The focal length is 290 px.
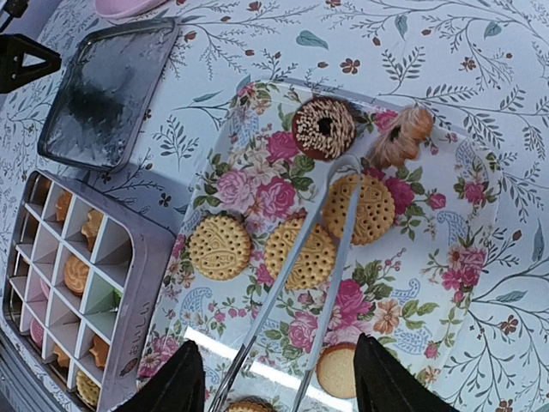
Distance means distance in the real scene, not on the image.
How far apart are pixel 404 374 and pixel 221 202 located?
182mm

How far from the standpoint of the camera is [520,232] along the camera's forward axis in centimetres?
16.7

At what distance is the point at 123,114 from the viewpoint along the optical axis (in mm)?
266

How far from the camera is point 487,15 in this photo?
0.193m

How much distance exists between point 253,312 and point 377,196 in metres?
0.119

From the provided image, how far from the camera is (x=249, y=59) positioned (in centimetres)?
24.2

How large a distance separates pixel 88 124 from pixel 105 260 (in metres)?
0.175

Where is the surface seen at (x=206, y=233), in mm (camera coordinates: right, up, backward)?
(-51, -21, -211)

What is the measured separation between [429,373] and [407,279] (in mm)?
70

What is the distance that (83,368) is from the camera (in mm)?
179

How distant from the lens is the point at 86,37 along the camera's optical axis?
1.012ft

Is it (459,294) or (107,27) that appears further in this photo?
(107,27)

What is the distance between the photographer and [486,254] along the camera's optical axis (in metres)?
0.158

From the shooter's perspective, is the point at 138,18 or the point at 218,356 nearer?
the point at 218,356

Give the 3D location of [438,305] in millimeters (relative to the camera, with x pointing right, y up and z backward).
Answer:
(114, -70, -173)

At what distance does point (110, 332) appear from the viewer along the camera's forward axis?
0.612ft

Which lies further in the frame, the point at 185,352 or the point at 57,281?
the point at 57,281

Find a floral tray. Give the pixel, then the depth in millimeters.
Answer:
(412, 284), 180 millimeters
